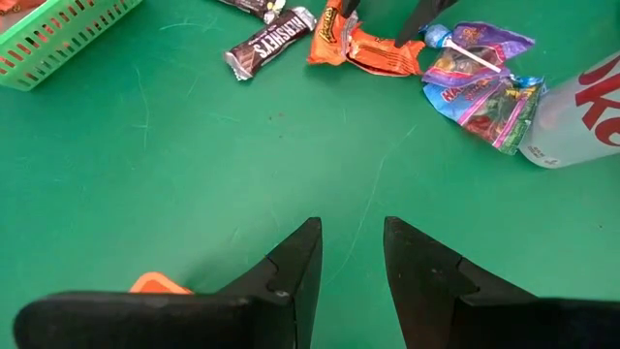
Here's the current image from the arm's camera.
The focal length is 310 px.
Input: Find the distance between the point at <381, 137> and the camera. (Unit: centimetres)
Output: 27.4 cm
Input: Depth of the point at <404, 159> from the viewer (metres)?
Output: 0.273 m
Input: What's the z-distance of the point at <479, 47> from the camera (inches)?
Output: 10.9 in
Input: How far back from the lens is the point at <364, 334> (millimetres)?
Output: 242 mm
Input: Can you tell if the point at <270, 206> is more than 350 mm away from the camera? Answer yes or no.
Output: no
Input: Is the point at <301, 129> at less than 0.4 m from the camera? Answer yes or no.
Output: yes
